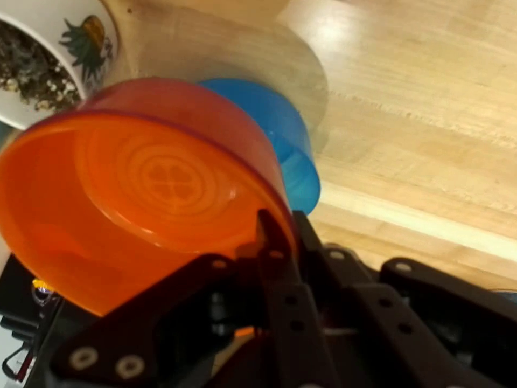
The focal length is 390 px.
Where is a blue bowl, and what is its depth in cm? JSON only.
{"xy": [280, 126], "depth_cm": 21.4}
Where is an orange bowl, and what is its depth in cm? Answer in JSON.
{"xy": [170, 183], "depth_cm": 20.0}
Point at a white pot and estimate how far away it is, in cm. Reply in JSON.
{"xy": [70, 19], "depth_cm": 19.6}
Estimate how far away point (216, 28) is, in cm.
21.8
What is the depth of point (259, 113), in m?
0.214
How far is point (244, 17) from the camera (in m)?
0.208
